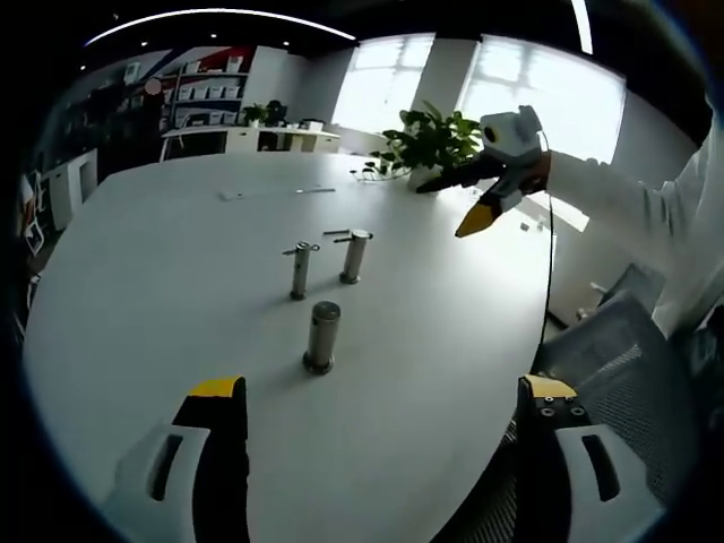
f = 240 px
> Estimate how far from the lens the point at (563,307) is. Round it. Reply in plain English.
Seen from the camera, the point at (563,307) lies at a depth of 72 inches.
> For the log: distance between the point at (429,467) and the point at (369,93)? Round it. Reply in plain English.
The point at (429,467) and the point at (369,93) sit about 162 inches from each other.
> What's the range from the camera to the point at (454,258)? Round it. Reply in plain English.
From where the picture was taken, the point at (454,258) is about 18 inches away.
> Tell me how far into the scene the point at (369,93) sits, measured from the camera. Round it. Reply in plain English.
The camera sees the point at (369,93) at a depth of 116 inches.
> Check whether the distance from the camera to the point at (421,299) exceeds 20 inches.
No.
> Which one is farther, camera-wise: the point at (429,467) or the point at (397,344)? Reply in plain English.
Measured from the camera, the farther of the point at (429,467) and the point at (397,344) is the point at (397,344).
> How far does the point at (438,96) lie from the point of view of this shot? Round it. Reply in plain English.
The point at (438,96) appears at a camera distance of 86 inches.
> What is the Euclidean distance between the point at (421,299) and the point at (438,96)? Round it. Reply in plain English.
The distance separating the point at (421,299) and the point at (438,96) is roughly 115 inches.
